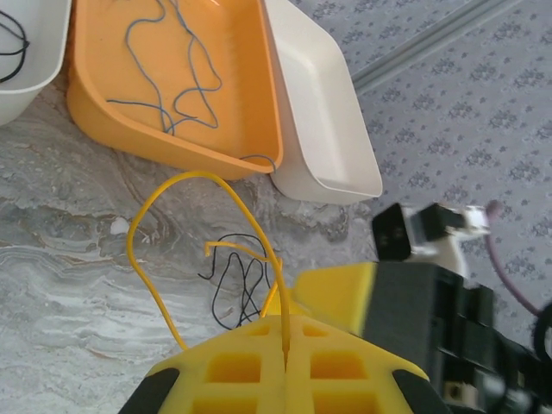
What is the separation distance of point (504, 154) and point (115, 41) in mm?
707

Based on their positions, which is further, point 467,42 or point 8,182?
point 467,42

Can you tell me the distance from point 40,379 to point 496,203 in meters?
0.759

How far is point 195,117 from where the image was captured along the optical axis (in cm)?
43.2

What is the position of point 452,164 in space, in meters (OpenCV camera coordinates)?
(0.377, -0.095, 0.737)

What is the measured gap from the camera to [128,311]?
0.987 ft

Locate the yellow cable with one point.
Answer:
(191, 174)

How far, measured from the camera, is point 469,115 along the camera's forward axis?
2.376ft

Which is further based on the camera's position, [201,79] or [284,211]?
[284,211]

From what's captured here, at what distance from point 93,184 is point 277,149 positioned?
0.215 meters

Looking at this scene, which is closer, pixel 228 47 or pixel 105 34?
pixel 105 34

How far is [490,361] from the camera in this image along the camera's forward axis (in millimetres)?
159

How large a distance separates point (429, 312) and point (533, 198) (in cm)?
63.9

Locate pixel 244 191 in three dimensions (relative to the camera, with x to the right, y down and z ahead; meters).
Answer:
(-0.049, -0.023, 0.468)

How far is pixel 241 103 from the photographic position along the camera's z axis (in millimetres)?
491

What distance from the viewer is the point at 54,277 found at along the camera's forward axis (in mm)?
267

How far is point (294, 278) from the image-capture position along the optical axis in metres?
0.489

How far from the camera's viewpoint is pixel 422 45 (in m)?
0.787
